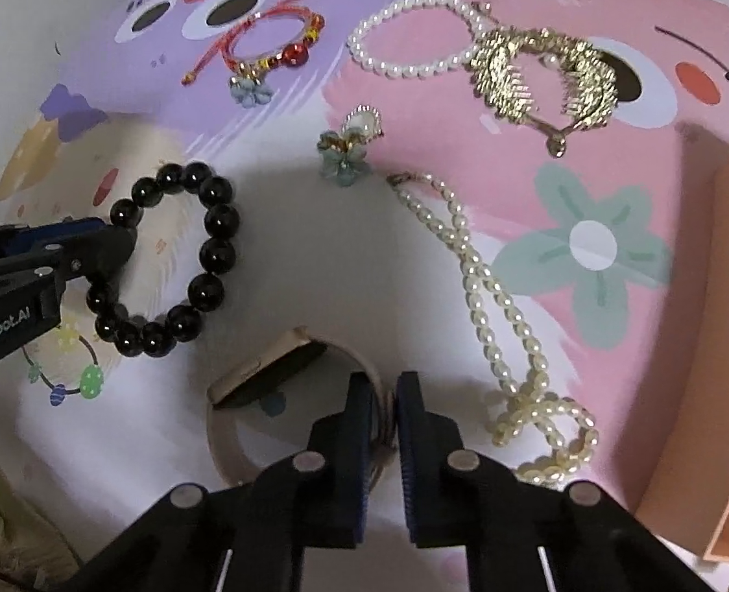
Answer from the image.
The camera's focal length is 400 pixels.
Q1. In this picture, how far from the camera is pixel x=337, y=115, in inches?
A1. About 6.7 in.

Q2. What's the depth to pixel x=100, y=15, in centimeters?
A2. Its depth is about 28.0 cm.

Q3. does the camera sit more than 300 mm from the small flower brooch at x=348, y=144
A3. no

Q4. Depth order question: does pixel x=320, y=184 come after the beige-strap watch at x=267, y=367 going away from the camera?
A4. yes

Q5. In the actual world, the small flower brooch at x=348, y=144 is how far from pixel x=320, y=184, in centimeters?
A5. Around 2.1 cm.

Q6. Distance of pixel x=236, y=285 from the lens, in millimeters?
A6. The depth is 156 mm.

